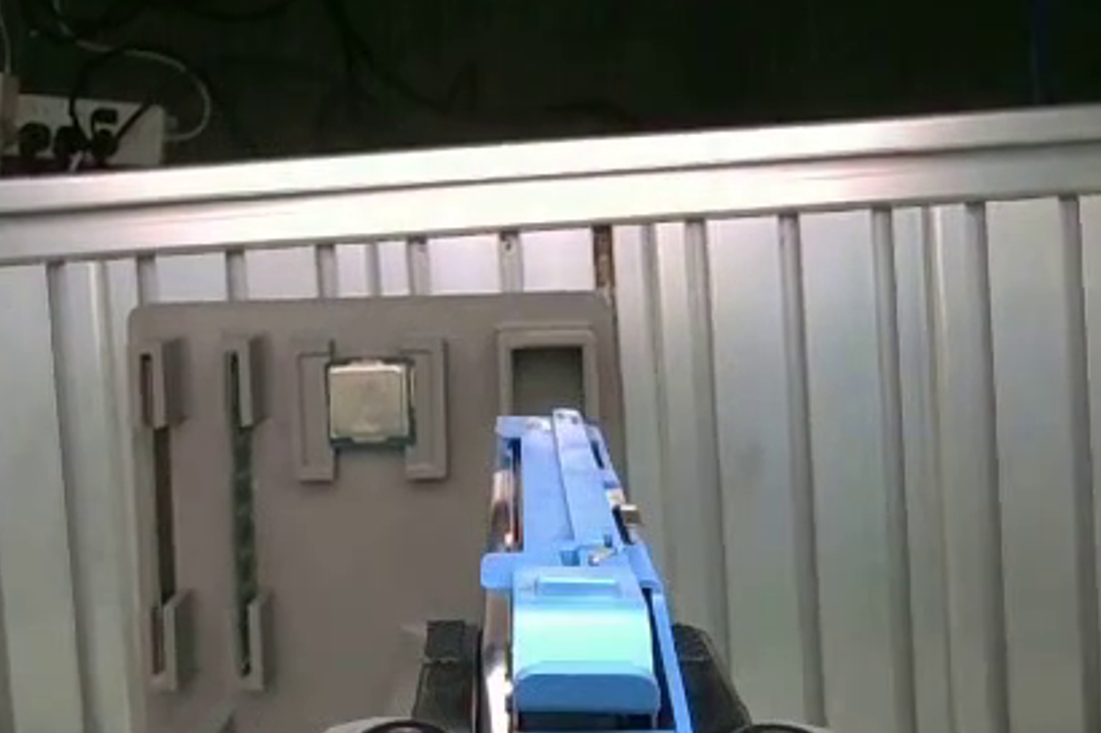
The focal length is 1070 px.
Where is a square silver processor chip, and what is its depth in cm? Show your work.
Position in the image: (369, 390)
Edge pixels: (369, 361), (369, 444)
Apparent size = 444 − 361 = 83 px
True size ≈ 3.5 cm
Depth = focal length × true size / apparent size = 1070 × 3.5 / 83 = 45.1 cm
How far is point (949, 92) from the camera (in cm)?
128.6
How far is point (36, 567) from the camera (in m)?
0.47
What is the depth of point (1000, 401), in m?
0.46
